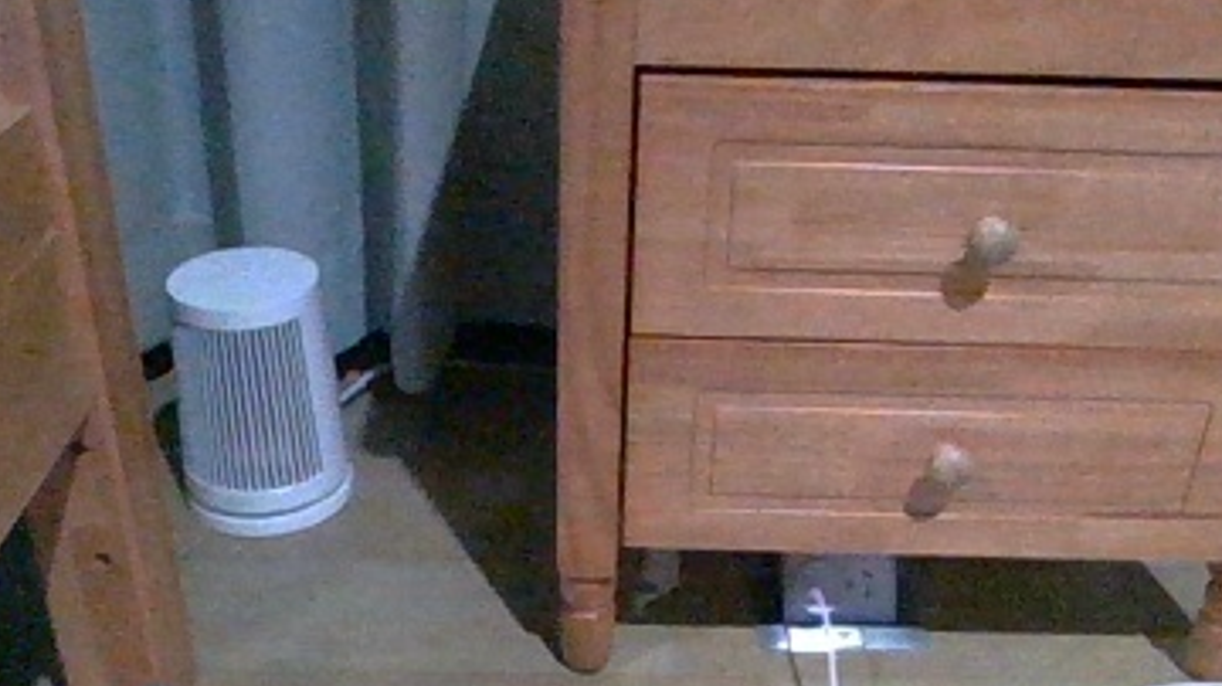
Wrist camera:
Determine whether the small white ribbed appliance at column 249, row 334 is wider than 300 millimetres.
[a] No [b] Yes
a

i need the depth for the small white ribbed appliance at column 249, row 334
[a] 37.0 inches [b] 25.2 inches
a

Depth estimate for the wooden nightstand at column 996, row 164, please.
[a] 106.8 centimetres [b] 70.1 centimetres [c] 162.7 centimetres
b

